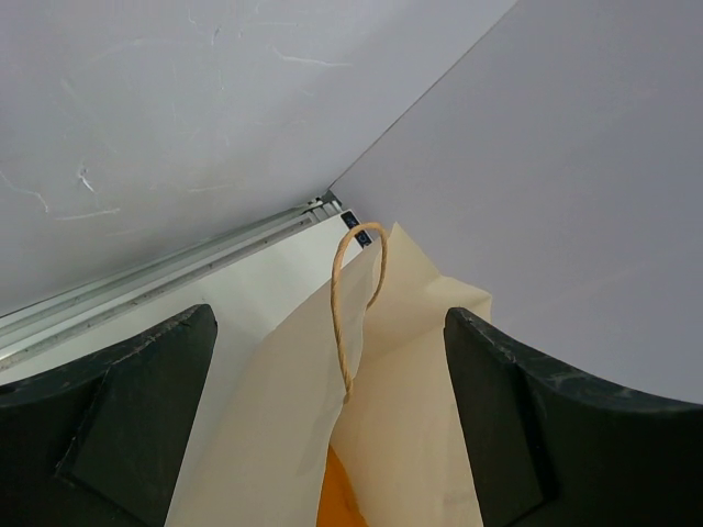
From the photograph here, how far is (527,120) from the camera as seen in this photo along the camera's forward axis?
0.591 metres

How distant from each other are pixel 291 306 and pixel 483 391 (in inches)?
21.57

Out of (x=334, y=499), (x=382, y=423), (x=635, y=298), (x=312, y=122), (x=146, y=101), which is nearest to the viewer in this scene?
(x=146, y=101)

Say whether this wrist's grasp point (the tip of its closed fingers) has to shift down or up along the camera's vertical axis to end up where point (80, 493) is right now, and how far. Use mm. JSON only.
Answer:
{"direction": "down", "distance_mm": 25}

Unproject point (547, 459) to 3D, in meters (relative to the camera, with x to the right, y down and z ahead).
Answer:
(0.036, 0.033, 0.075)

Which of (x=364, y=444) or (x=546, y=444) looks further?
(x=364, y=444)

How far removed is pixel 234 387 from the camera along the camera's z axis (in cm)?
53.5

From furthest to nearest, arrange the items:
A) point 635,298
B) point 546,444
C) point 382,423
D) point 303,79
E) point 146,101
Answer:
point 635,298
point 382,423
point 303,79
point 146,101
point 546,444

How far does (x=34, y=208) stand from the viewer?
0.311m

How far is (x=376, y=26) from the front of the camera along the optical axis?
38.4cm

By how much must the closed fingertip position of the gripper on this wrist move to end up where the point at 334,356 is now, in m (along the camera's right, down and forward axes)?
(-0.001, 0.048, 0.165)

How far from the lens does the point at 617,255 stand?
59.2cm

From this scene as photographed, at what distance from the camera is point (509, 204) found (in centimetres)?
65.2

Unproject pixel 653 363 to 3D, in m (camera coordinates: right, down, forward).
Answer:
(0.451, 0.140, 0.620)

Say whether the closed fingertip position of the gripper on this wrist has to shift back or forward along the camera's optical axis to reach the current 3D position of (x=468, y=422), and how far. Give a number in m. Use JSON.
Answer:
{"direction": "back", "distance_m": 0.027}

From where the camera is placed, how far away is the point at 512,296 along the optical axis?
71.0cm

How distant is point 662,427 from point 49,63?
0.276 meters

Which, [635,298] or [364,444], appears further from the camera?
[635,298]

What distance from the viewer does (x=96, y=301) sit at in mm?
496

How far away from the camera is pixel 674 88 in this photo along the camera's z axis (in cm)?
48.8

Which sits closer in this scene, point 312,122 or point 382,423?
point 382,423

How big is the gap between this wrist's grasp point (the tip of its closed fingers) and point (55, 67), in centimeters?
19.8

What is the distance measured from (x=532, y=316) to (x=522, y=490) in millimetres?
675

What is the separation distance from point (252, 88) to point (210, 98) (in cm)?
4.0

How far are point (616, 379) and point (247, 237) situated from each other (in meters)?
0.616

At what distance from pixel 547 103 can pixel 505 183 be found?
122 mm

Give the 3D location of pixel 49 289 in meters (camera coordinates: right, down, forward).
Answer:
(-0.309, 0.023, 0.449)
